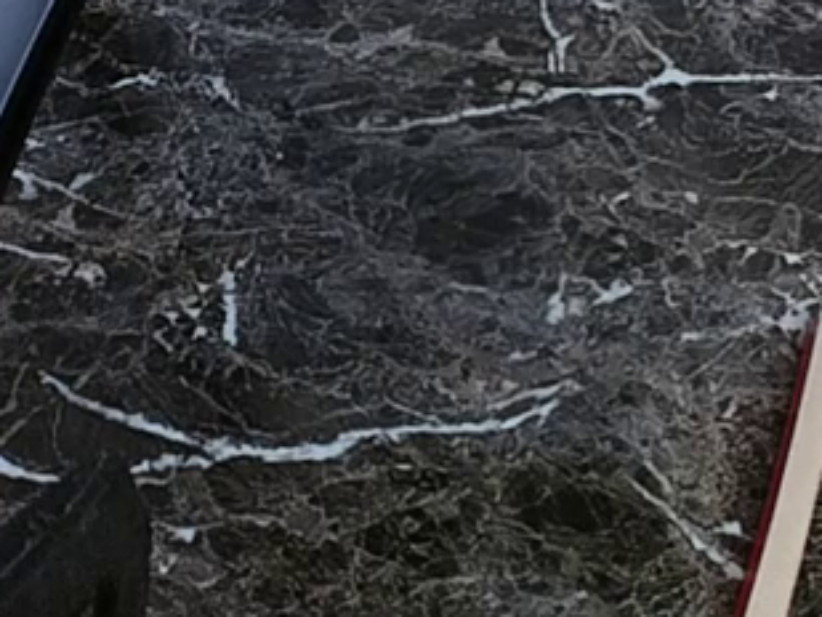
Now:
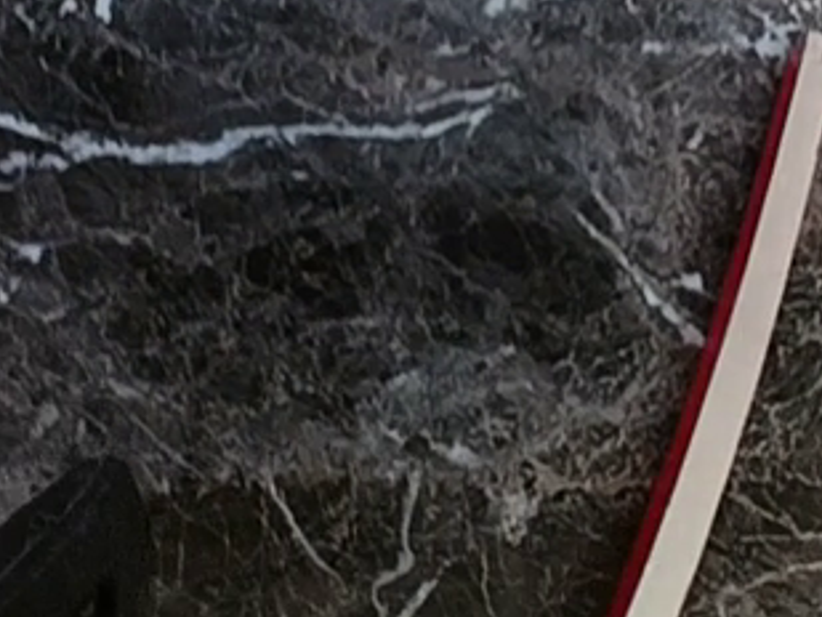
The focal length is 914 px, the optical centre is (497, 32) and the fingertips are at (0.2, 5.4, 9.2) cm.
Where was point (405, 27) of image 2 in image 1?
[482, 339]
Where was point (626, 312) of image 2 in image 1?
[677, 557]
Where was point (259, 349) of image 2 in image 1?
[378, 605]
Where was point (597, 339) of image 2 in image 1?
[654, 580]
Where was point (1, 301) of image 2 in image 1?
[161, 573]
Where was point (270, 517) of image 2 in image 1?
out of view
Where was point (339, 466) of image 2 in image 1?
out of view
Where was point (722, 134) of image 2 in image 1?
[752, 402]
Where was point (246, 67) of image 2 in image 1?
[353, 380]
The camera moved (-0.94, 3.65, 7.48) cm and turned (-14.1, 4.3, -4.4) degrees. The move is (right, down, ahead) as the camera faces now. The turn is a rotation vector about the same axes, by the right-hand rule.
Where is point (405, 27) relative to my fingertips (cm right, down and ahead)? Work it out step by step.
In image 1: (482, 339)
Lens distortion: too large to triangulate
Depth ≈ 33.4 cm
Right of the camera = (x − centre x) × depth ÷ focal length = (405 − 497) × 33.4 ÷ 914 = -3.4 cm
Down from the camera = (y − centre y) × depth ÷ focal length = (27 − 32) × 33.4 ÷ 914 = -0.2 cm
From the fingertips = (right, down, depth) − fingertips = (-3.4, -0.2, 33.4) − (0.2, 5.4, 9.2) = (-3.6, -5.6, 24.2) cm
If I closed now, would that point be between the fingertips? no
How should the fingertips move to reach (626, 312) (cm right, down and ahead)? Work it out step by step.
In image 1: (677, 557)
Lens distortion: too large to triangulate
Depth ≈ 29.2 cm
Right of the camera ≈ 4.3 cm
Down from the camera ≈ 9.3 cm
From the fingertips = (right, down, depth) − fingertips = (4.3, 9.3, 29.2) − (0.2, 5.4, 9.2) = (4.1, 3.9, 20.0) cm
If I closed now, would that point be between the fingertips? no
